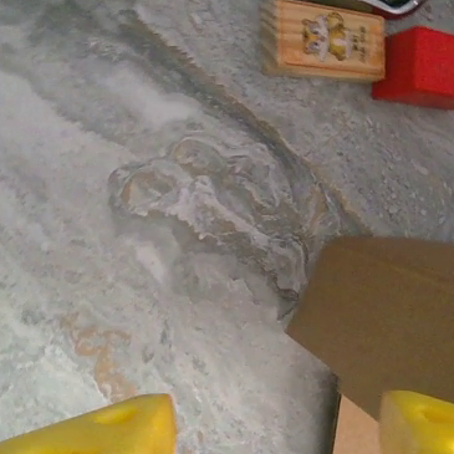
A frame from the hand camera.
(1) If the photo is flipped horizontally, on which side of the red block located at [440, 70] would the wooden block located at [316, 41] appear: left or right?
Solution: right
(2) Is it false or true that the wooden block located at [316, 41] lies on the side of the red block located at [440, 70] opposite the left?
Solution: false
